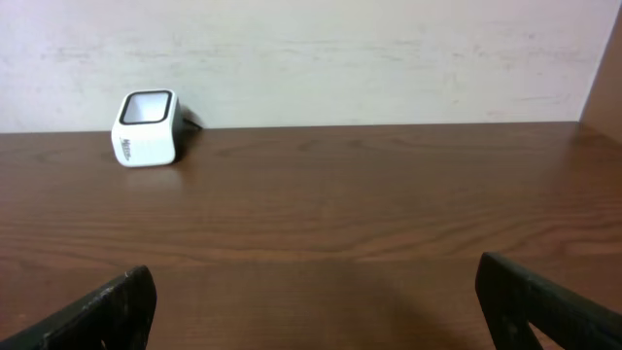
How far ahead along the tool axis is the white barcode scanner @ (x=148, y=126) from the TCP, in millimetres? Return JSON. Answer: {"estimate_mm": 376}
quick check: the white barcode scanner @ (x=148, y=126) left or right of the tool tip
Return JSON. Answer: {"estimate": "left"}
